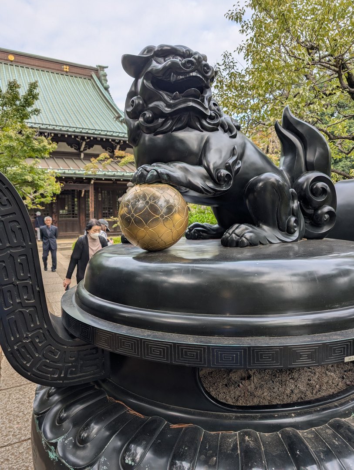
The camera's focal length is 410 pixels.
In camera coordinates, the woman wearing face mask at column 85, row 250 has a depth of 13.9 feet.
